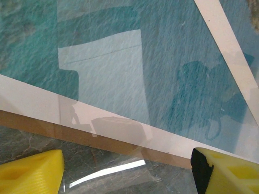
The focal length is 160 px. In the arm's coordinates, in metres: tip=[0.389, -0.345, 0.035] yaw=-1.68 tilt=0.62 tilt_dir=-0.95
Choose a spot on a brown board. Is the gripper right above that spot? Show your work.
Brown board: at (101, 140)
Where the gripper would land: (119, 148)
Error right in the picture ~ -0.013 m
Error up in the picture ~ 0.007 m
Picture right, in the arm's axes = (cos(yaw), sin(yaw)) = (cos(-1.68), sin(-1.68)) = (-0.109, -0.994)
Picture up, in the arm's axes = (-sin(yaw), cos(yaw)) = (0.994, -0.109)
Move = error right * picture right + error up * picture up = -0.013 * (-0.109, -0.994) + 0.007 * (0.994, -0.109) = (0.008, 0.012) m
New position = tip + move = (0.389, -0.345) + (0.008, 0.012) = (0.397, -0.333) m
Length of the move = sqrt(0.008**2 + 0.012**2) = 0.014 m
Lined up (within 0.02 m)? 0.014 < 0.02, so yes
